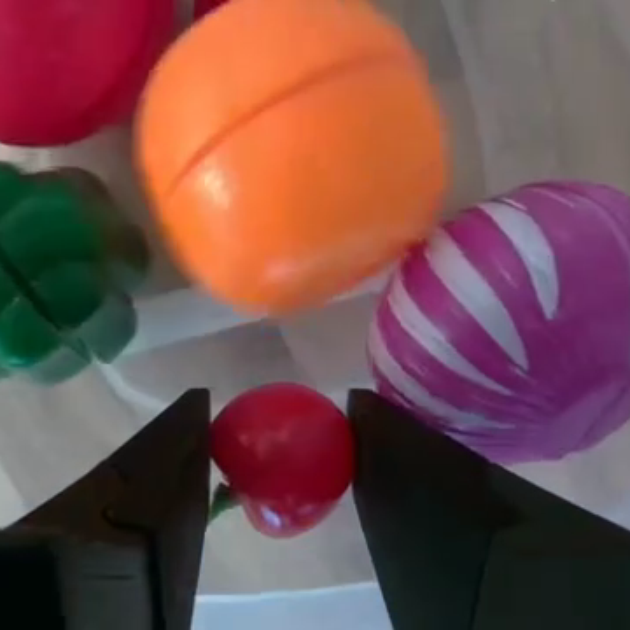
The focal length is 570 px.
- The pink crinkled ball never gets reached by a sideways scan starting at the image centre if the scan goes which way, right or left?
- left
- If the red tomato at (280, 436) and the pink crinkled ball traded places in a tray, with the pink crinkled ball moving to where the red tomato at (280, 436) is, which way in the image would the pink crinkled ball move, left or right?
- left
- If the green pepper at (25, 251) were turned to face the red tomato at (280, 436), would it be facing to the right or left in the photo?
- right
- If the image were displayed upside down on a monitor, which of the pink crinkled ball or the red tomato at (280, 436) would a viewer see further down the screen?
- the pink crinkled ball
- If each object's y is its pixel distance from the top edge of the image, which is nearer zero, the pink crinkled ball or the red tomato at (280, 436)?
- the pink crinkled ball
